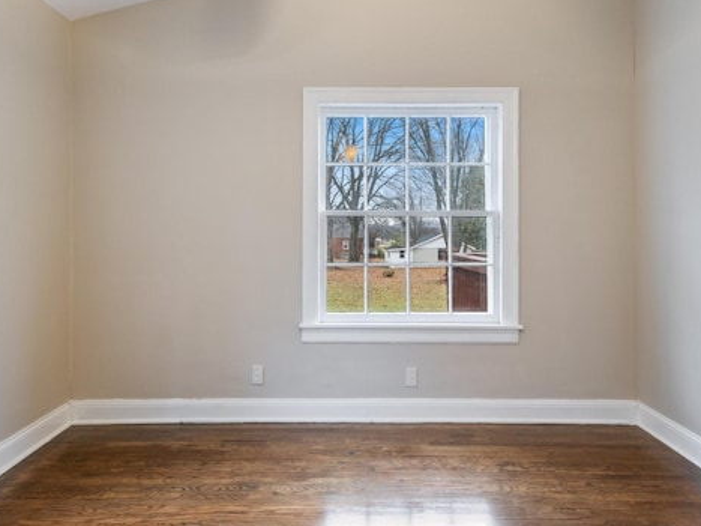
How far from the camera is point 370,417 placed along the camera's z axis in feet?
9.48

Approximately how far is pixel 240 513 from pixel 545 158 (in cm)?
249

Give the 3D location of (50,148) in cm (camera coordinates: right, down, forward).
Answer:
(-170, -66, 267)

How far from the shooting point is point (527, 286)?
2.84m

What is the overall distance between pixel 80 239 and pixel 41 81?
35.8 inches

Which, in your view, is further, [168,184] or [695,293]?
[168,184]

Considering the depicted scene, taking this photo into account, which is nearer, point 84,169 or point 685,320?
point 685,320

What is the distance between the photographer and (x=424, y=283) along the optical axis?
9.76 ft

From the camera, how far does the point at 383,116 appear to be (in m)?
2.91

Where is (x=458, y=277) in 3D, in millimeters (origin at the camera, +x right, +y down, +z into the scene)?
(696, 89, 2963)

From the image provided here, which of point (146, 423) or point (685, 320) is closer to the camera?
point (685, 320)

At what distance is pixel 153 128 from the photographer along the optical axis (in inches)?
112

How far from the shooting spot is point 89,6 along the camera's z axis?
271 centimetres

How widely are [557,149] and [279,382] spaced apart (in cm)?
223

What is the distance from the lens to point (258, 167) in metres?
2.84

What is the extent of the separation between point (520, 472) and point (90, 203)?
9.30 feet

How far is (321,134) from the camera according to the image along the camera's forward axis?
9.51 feet

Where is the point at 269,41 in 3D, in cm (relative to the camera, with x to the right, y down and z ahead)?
(-49, -135, 280)

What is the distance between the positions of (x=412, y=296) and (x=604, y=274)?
1183 millimetres

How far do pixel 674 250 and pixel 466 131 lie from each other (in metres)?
1.36

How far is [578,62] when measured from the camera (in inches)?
108
